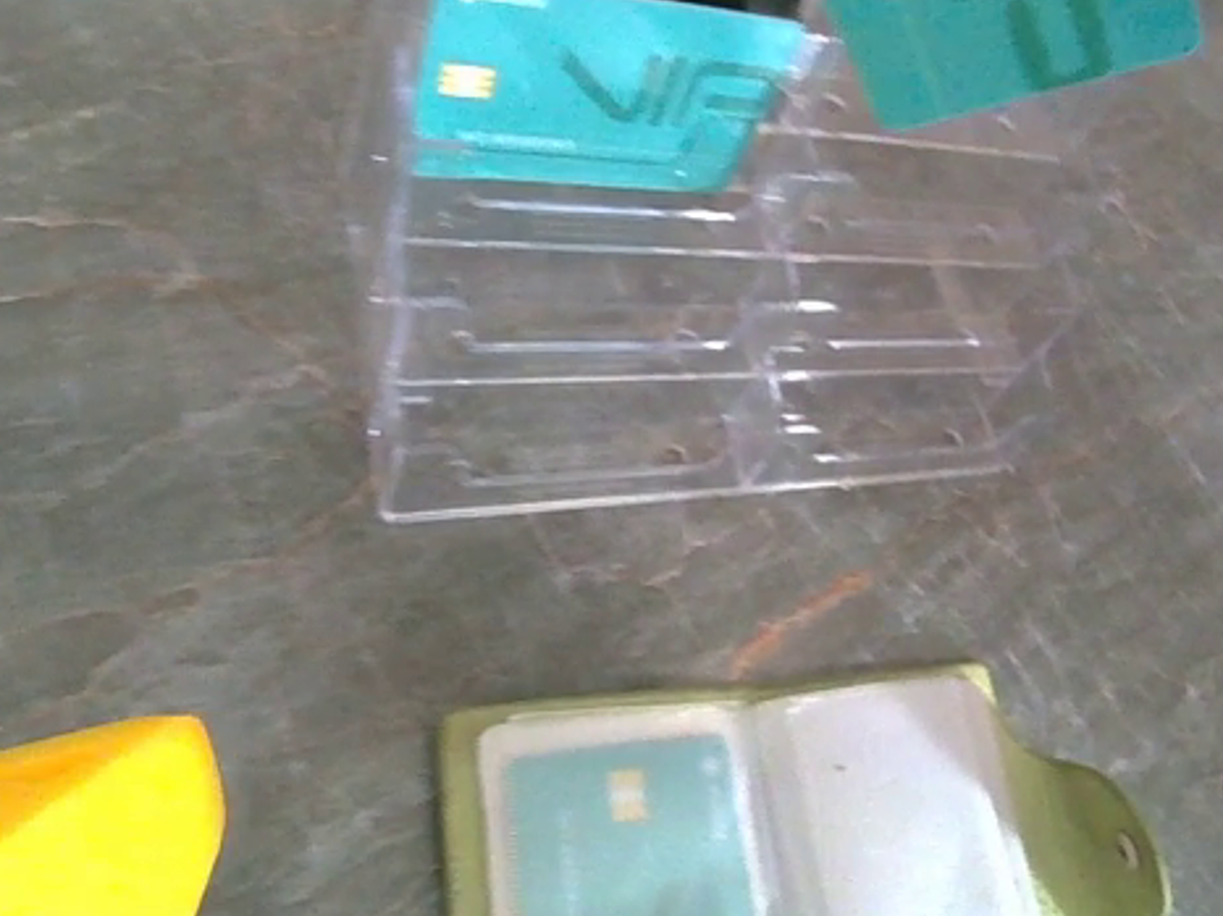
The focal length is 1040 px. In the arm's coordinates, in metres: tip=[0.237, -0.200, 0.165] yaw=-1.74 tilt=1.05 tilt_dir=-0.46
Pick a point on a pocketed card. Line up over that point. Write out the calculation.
Pocketed card: at (625, 880)
Going straight down, the gripper lands at: (393, 885)
Error right in the image ≈ 0.047 m
Error up in the image ≈ 0.002 m
Image right, in the arm's axes = (cos(yaw), sin(yaw)) = (cos(-1.74), sin(-1.74)) = (-0.168, -0.986)
Image up, in the arm's axes = (-sin(yaw), cos(yaw)) = (0.986, -0.168)
Move = error right × image right + error up × image up = 0.047 × (-0.168, -0.986) + 0.002 × (0.986, -0.168) = (-0.006, -0.047) m
New position = tip + move = (0.237, -0.200) + (-0.006, -0.047) = (0.231, -0.247) m
Distance to move = √((-0.006)² + (-0.047)²) = 0.047 m
Lined up before the move (within 0.02 m)? 0.047 ≥ 0.02, so no
